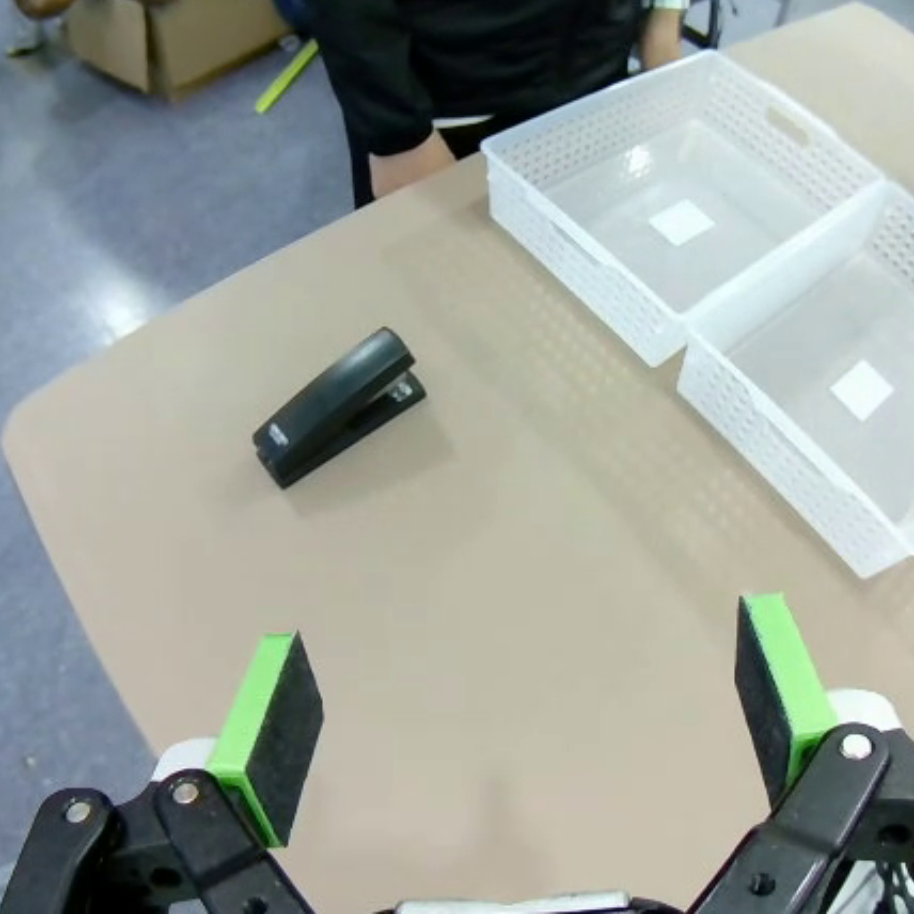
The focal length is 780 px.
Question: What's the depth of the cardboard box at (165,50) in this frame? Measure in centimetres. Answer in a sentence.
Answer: Seen from the camera, the cardboard box at (165,50) lies at a depth of 194 centimetres.

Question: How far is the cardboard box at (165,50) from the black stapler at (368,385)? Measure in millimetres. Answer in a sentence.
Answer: The black stapler at (368,385) lies at a distance from the cardboard box at (165,50) of about 1960 millimetres.

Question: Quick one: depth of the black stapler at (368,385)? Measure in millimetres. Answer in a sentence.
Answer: The black stapler at (368,385) has a depth from the camera of 478 millimetres.

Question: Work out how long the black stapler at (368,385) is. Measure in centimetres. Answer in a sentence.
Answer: Measured end to end, the black stapler at (368,385) is approximately 12 centimetres.

